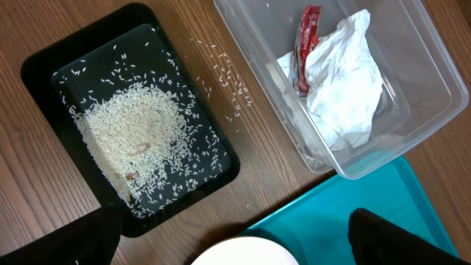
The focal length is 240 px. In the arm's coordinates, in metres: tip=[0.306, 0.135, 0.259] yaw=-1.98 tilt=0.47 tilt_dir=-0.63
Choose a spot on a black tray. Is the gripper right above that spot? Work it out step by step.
Black tray: at (129, 26)
Where the gripper would land: (216, 156)
Offset right in the image ≈ -0.126 m
Offset up in the image ≈ 0.186 m
Image right, in the arm's axes = (cos(yaw), sin(yaw)) = (cos(-1.98), sin(-1.98)) = (-0.398, -0.917)
Image up, in the arm's axes = (-sin(yaw), cos(yaw)) = (0.917, -0.398)
Move = offset right × image right + offset up × image up = -0.126 × (-0.398, -0.917) + 0.186 × (0.917, -0.398) = (0.221, 0.042) m
New position = tip + move = (0.306, 0.135) + (0.221, 0.042) = (0.527, 0.177) m
Distance to move = √(0.221² + 0.042²) = 0.225 m
Lined up (within 0.02 m)? 0.225 ≥ 0.02, so no
